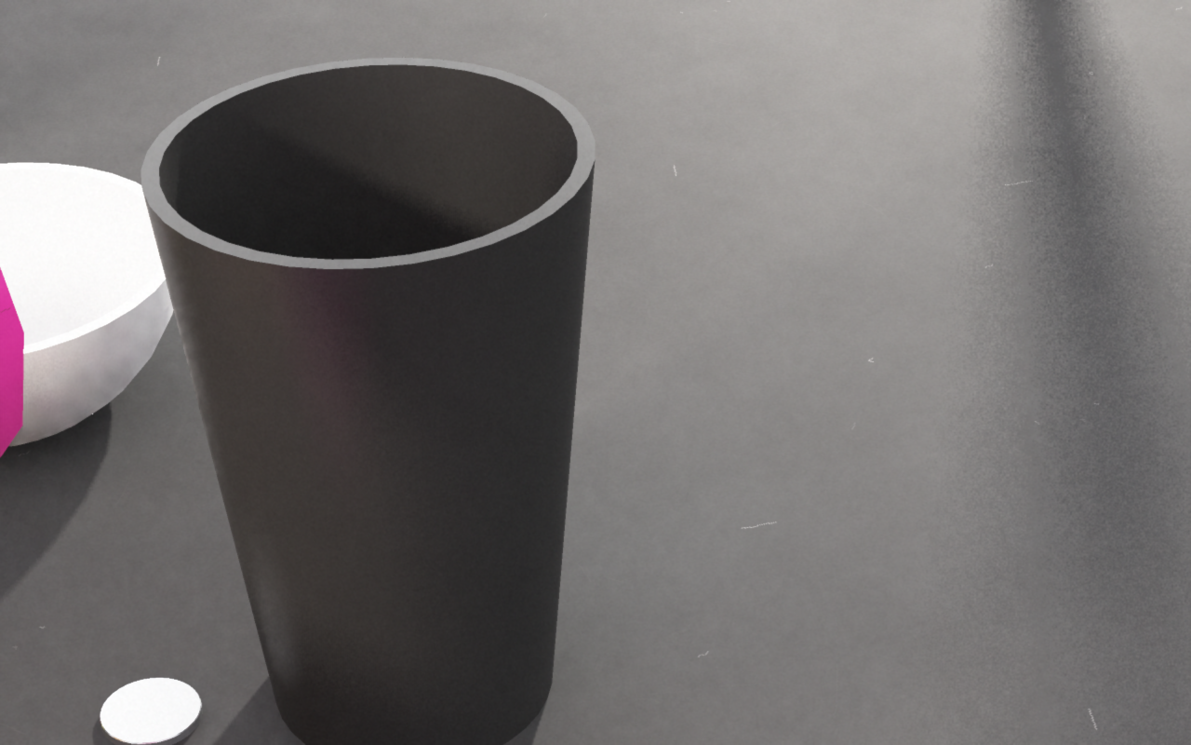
How far is the coin located at x=151, y=712 from the cup located at x=386, y=378? Use inches.
~4.2 inches
does the camera sit more than 10 inches from the cup located at x=386, y=378
Reply YES or NO.
YES
So which is further, the point at x=489, y=349 or the coin located at x=151, y=712?
the coin located at x=151, y=712
Is the point at x=918, y=306 in excess of 10 inches from the lens? Reply YES or NO.
YES
depth from camera for the point at x=239, y=671
Use inches.
~19.0 inches
